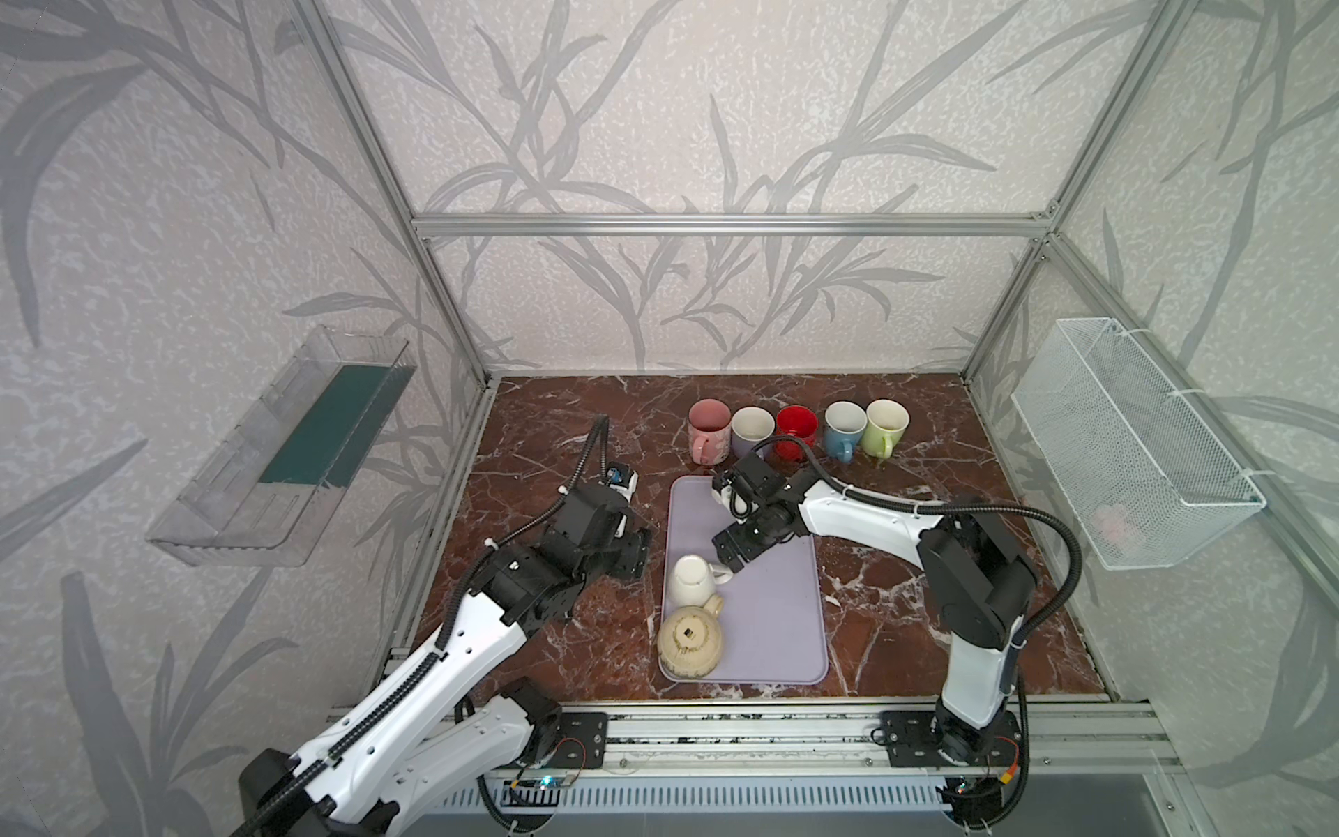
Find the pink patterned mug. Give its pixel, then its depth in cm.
(709, 418), 105.6 cm
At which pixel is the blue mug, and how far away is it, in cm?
(844, 422), 104.6 cm
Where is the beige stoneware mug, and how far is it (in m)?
(689, 639), 0.763 m
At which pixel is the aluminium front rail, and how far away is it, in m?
(1100, 739), 0.765 m
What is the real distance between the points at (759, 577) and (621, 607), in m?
0.248
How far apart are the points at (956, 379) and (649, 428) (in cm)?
75.3
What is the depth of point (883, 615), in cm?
87.8
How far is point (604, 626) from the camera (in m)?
0.863
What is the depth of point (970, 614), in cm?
49.7
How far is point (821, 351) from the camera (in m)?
1.245
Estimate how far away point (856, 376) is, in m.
1.245
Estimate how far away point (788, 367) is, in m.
1.286
